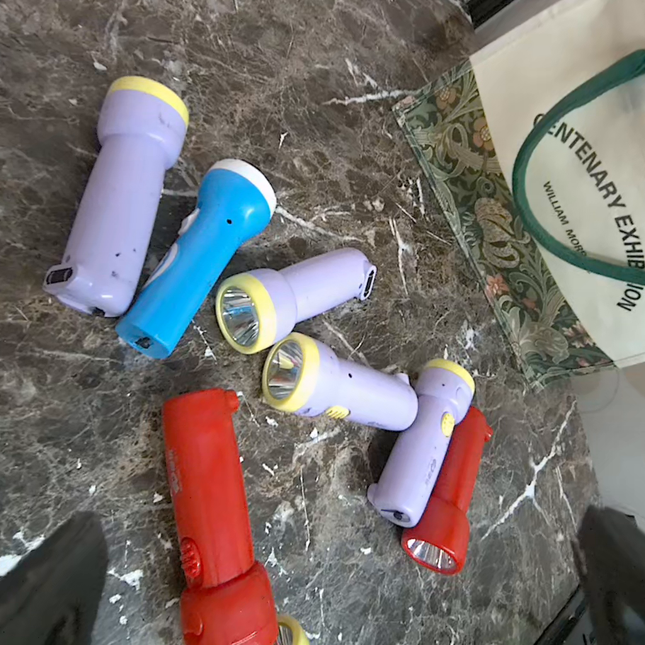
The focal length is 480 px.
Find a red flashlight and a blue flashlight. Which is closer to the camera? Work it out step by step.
Red flashlight: at (439, 539), depth ≈ 32.8 cm
Blue flashlight: at (236, 200), depth ≈ 28.2 cm
Compare the depths: 28.2 < 32.8
Closer: blue flashlight
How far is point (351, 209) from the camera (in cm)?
41.5
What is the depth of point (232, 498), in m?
0.242
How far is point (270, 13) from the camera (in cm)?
41.0
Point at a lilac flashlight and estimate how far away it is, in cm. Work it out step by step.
Location: (141, 125)
Edge pixels: (81, 310), (157, 82)
Size in the image = √((157 - 81)² + (310 - 82)²) = 240 px
True size ≈ 12.1 cm
Distance from the camera = focal length × true size / size in the image = 480 × 12.1 / 240 = 24.2 cm
